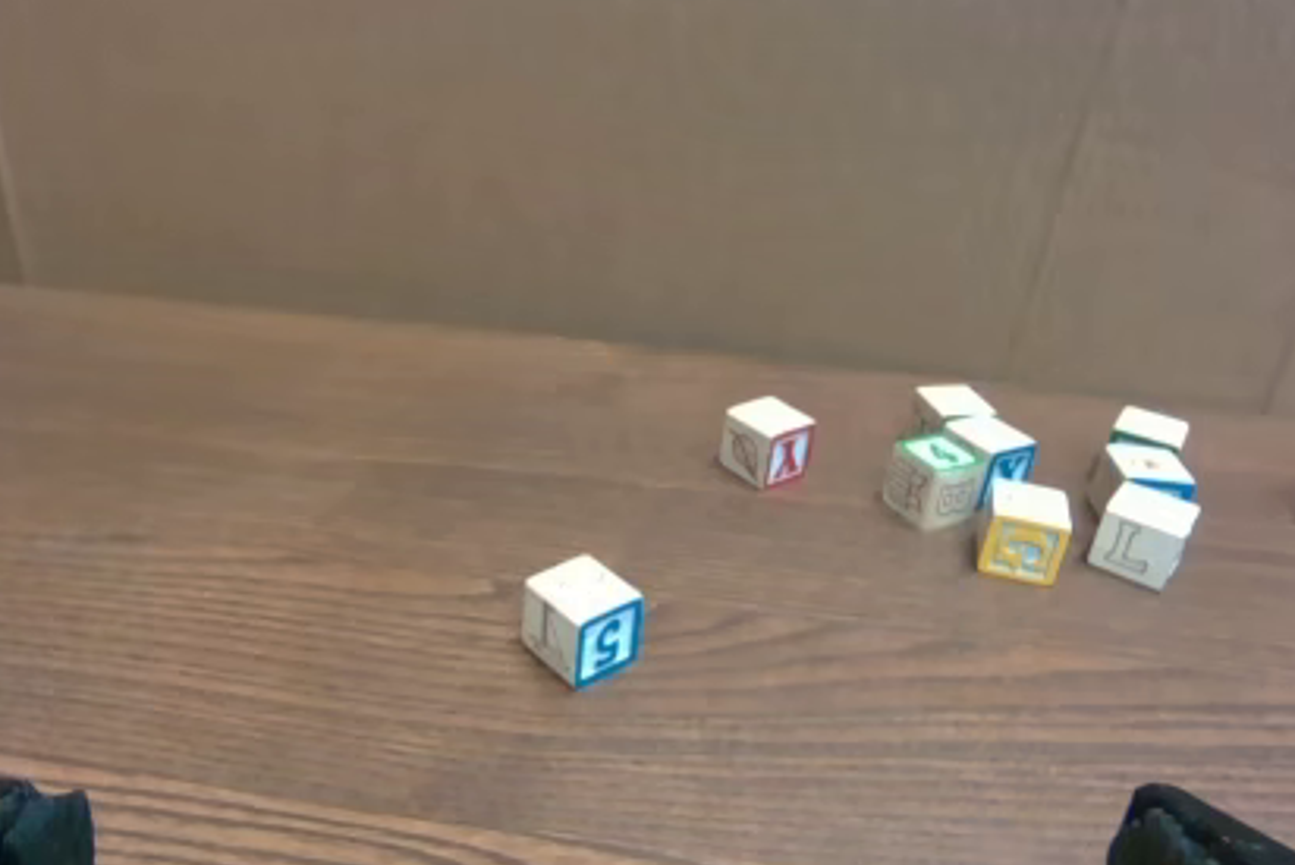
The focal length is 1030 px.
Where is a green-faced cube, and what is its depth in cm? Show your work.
Location: (938, 473)
Opposite edges: (919, 527), (948, 438)
Apparent size = sqrt((948 - 919)^2 + (527 - 438)^2) = 94 px
Physical size: about 4.2 cm
Distance = focal length * physical size / apparent size = 1030 * 4.2 / 94 = 46.0 cm
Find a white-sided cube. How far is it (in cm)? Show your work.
Location: (579, 605)
Opposite edges: (535, 577), (629, 661)
Apparent size = sqrt((629 - 535)^2 + (661 - 577)^2) = 126 px
Physical size: about 4.5 cm
Distance = focal length * physical size / apparent size = 1030 * 4.5 / 126 = 36.8 cm
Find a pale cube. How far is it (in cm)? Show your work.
Location: (768, 432)
Opposite edges: (724, 441), (812, 441)
Apparent size = 812 - 724 = 88 px
Physical size: about 4.0 cm
Distance = focal length * physical size / apparent size = 1030 * 4.0 / 88 = 46.8 cm
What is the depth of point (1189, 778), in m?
0.333
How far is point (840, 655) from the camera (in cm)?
37.8
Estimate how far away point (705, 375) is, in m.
0.586
